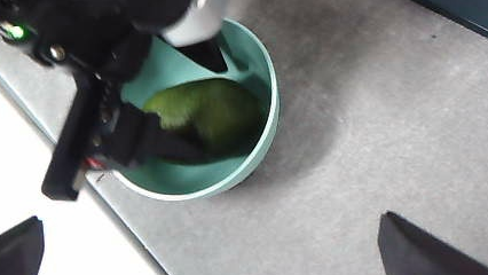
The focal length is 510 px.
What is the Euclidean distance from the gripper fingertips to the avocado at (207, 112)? 184 mm
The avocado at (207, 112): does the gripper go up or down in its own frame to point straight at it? down
